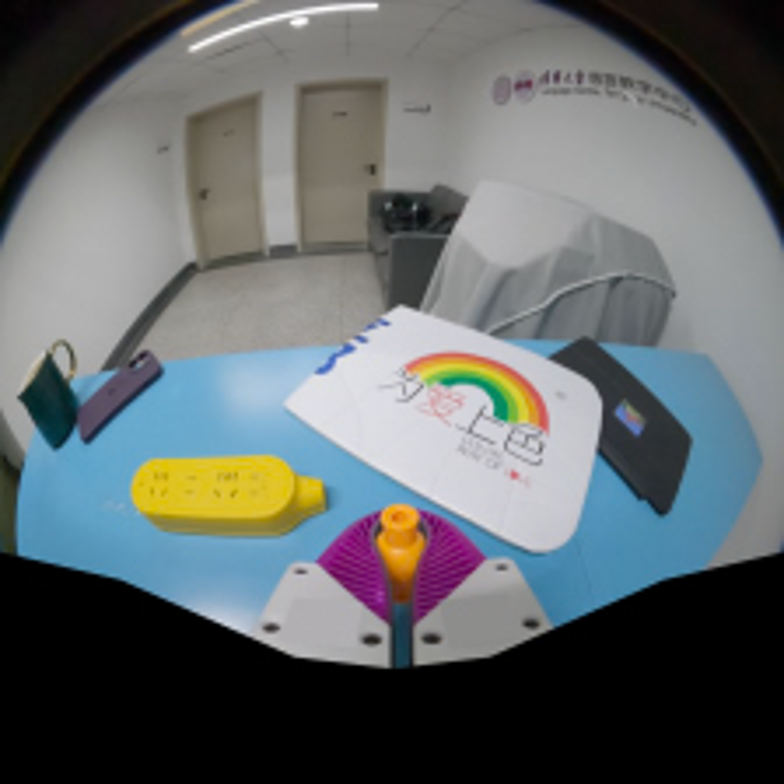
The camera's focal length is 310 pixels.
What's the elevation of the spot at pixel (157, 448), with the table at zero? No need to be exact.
~0 inches
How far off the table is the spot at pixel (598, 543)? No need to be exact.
~0 inches
